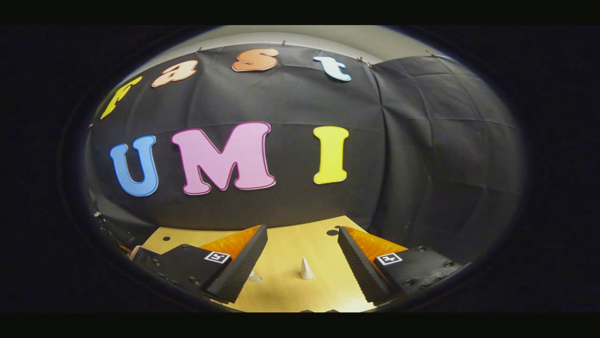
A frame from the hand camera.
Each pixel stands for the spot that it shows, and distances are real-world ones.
What distance is there between the spot at pixel x=260, y=219 and the spot at pixel x=240, y=208?

Straight-line distance, the spot at pixel x=260, y=219 to the spot at pixel x=240, y=208: 116 millimetres.

how far away is the spot at pixel x=367, y=223 from the camera in this shot

The spot at pixel x=367, y=223 sits 832 millimetres from the camera.

Looking at this photo, what's the depth of the spot at pixel x=348, y=138?

The distance from the camera to the spot at pixel x=348, y=138 is 595 millimetres.

Quick one: depth of the spot at pixel x=287, y=97?

The spot at pixel x=287, y=97 sits 445 millimetres from the camera.

What's the length of the vector from the spot at pixel x=287, y=97 to the spot at pixel x=304, y=221?

The estimated distance from the spot at pixel x=304, y=221 to the spot at pixel x=287, y=97 is 638 millimetres.

What is the distance between the camera and the spot at pixel x=240, y=208?

The depth of the spot at pixel x=240, y=208 is 548 millimetres.

Say which is nearer to the lens: the spot at pixel x=284, y=152 or the spot at pixel x=304, y=221.

Of the spot at pixel x=284, y=152 and the spot at pixel x=304, y=221, the camera is closer to the spot at pixel x=284, y=152.

Let me check the distance from the spot at pixel x=367, y=223 to the spot at pixel x=284, y=152.

Straight-line distance, the spot at pixel x=367, y=223 to the spot at pixel x=284, y=152: 746 millimetres.

